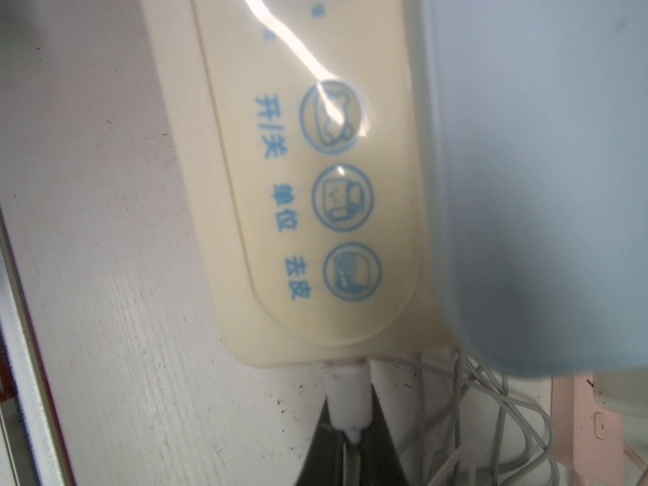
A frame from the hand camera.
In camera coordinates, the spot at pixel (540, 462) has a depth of 213 mm.
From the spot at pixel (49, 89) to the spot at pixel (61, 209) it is 91 mm.
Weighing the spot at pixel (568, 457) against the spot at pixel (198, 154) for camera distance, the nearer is the spot at pixel (198, 154).
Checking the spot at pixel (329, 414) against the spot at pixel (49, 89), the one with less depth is the spot at pixel (329, 414).
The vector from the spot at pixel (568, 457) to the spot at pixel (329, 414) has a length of 268 mm.
